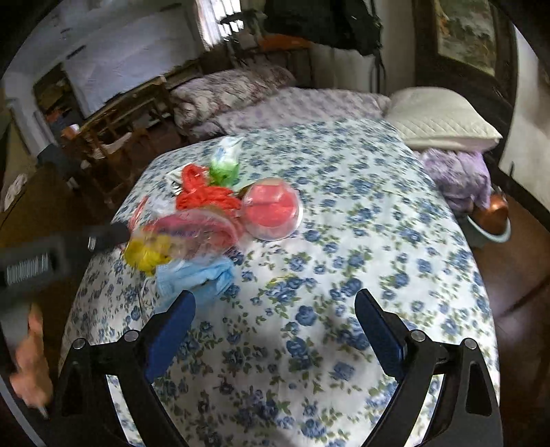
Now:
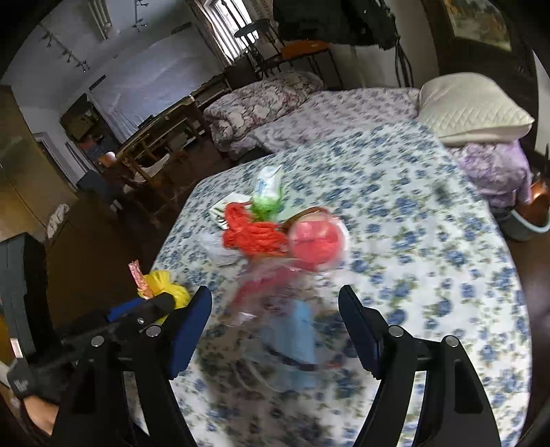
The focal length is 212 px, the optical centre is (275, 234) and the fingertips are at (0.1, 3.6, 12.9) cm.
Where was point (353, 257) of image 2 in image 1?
[306, 227]
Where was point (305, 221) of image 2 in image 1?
[261, 184]
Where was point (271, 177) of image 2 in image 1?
[231, 146]
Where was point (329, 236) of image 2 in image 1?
[284, 200]
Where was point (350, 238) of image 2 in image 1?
[304, 209]
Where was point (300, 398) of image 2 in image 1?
[252, 371]
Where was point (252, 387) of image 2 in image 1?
[198, 358]
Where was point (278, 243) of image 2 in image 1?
[231, 208]
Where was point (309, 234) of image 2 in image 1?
[264, 197]
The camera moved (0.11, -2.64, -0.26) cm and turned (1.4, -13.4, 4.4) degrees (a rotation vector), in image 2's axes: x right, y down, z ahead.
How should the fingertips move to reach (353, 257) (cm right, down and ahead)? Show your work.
Match in image 1: (306, 227)
Lens distortion: small
Without the rotation = (306, 227) rotated by (-1.4, 13.4, -4.4) degrees = (359, 227)
Parallax in y = 227 − 257 = -30 px
Pixels from centre = 227 − 234 = -7 px
Depth = (focal length × move down − pixels from centre × move ahead) ÷ parallax = (212 × (-2.64) − (-7) × (-0.26)) ÷ (-30) = (-559.68 − 1.82) ÷ (-30) = -561.5 ÷ (-30) = 18.7 cm
Right of the camera ≈ 7.2 cm
Down from the camera ≈ 2.1 cm
Offset = (right, down, depth) − fingertips = (7.2, 2.1, 18.7) − (0.1, 3.6, 12.9) = (7.1, -1.5, 5.8) cm
Between the fingers? no
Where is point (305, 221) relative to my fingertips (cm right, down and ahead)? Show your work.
Match in image 1: (261, 184)
Lens distortion: small
Without the rotation = (261, 184) rotated by (-1.4, 13.4, -4.4) degrees = (307, 188)
Parallax in y = 188 − 221 = -33 px
Pixels from centre = 188 − 234 = -46 px
Depth = (focal length × move down − pixels from centre × move ahead) ÷ parallax = (212 × (-2.64) − (-46) × (-0.26)) ÷ (-33) = (-559.68 − 11.96) ÷ (-33) = -571.64 ÷ (-33) = 17.3 cm
Right of the camera = (x − centre x) × depth ÷ focal length = (305 − 275) × 17.3 ÷ 212 = 2.4 cm
Down from the camera = (y − centre y) × depth ÷ focal length = (221 − 234) × 17.3 ÷ 212 = -1.1 cm
Offset = (right, down, depth) − fingertips = (2.4, -1.1, 17.3) − (0.1, 3.6, 12.9) = (2.3, -4.7, 4.4) cm
Between the fingers? no
